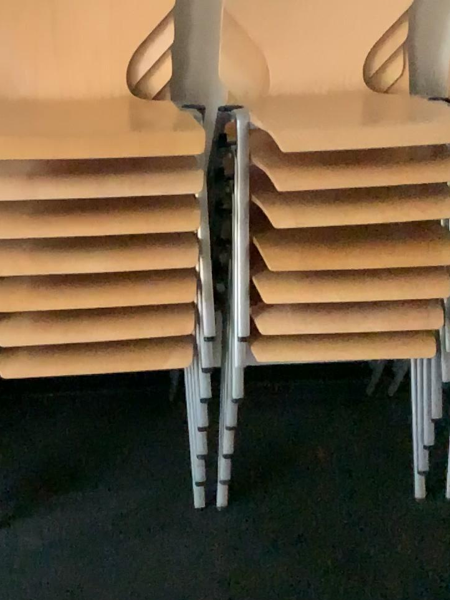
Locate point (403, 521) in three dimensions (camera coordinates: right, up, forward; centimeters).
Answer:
(41, -51, 234)

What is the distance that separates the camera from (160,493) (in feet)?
7.79

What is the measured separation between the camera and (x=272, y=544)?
7.34 feet

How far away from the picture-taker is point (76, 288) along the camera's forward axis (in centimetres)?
195

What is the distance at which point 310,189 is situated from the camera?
194cm

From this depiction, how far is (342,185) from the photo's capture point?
1.94 meters

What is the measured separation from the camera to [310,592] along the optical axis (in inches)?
83.3

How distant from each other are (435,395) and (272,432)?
443mm

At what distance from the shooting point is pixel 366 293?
2.07 metres

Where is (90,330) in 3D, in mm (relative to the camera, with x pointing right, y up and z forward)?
(-271, -61, 1991)

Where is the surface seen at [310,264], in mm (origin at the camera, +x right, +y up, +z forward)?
(172, 72, 2017)

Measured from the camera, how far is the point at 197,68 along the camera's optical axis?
7.69ft

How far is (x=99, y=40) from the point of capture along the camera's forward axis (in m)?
2.12
